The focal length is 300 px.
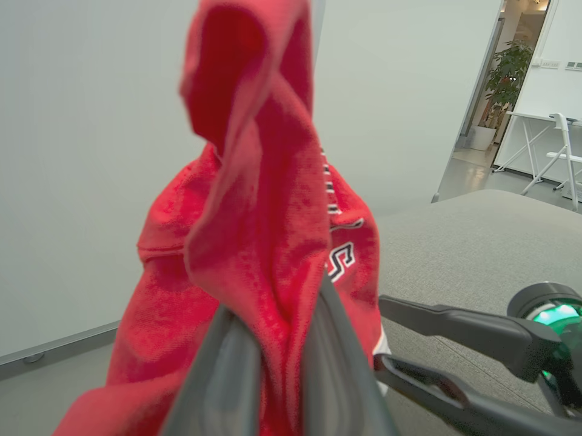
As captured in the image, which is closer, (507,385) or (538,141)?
(507,385)

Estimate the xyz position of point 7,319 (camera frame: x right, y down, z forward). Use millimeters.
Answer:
(-507, 184, 488)

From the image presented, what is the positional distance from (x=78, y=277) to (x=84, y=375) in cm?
21.7

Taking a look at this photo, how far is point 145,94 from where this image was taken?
49.3cm

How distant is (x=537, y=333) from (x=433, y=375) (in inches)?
2.52

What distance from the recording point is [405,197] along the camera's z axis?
1.33m

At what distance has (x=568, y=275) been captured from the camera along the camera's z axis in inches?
21.88

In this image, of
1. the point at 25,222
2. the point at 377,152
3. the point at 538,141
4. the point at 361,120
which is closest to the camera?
the point at 25,222

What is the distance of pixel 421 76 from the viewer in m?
1.03

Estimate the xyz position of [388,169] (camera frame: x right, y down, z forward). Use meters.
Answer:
(0.371, -0.184, 1.140)

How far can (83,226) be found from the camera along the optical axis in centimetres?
51.4

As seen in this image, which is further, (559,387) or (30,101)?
(30,101)

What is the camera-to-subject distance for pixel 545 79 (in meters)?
3.42

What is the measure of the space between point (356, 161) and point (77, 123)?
785mm

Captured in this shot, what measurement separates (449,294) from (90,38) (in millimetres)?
665

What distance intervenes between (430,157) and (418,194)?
171mm

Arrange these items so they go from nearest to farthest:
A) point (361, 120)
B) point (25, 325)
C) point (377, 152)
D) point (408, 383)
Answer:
point (408, 383)
point (25, 325)
point (361, 120)
point (377, 152)

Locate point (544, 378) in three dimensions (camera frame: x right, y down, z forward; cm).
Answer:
(11.9, 7.5, 14.2)

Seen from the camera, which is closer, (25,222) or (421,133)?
(25,222)

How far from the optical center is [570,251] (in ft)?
2.15

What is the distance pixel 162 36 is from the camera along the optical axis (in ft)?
1.55

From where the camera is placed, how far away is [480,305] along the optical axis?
1.456ft

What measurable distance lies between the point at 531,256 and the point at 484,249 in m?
0.10
